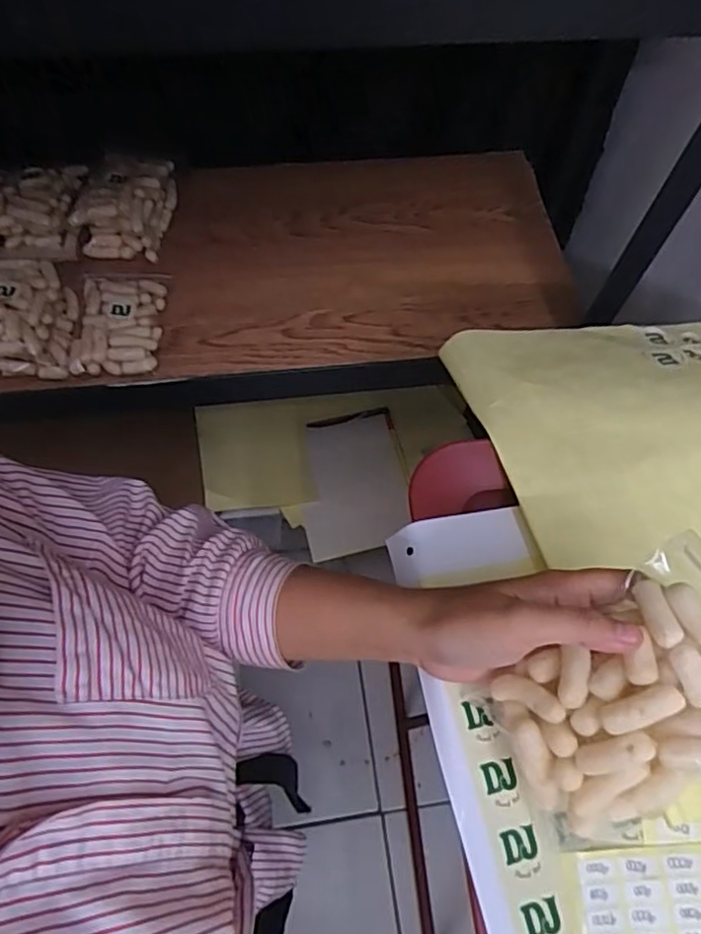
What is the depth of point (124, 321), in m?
0.61
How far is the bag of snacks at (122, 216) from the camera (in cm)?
66.8
